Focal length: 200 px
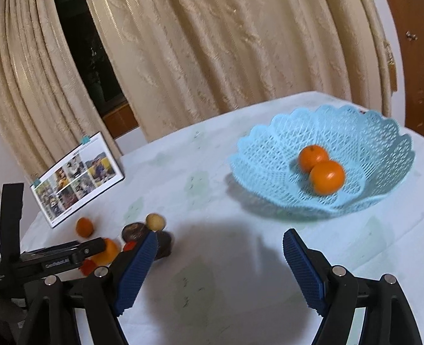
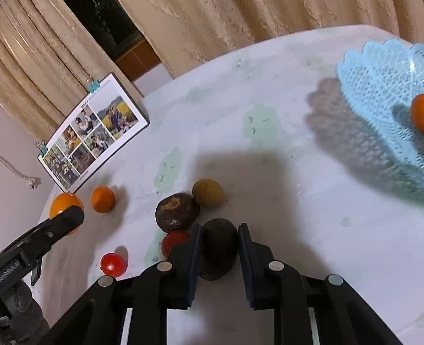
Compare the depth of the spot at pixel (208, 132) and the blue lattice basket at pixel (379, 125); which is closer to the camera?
the blue lattice basket at pixel (379, 125)
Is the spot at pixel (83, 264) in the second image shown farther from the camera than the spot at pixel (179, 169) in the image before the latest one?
no
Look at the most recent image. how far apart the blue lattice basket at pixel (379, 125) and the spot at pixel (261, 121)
14 centimeters
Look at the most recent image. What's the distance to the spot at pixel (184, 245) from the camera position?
9 centimeters
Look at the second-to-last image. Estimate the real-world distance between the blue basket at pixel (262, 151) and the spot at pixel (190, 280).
19 centimeters
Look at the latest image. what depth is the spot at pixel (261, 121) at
21 centimeters
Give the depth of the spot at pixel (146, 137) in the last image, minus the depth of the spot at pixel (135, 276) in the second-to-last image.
27 centimeters
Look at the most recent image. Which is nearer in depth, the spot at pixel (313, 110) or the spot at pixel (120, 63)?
the spot at pixel (313, 110)
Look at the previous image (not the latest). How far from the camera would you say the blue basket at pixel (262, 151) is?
26 centimeters
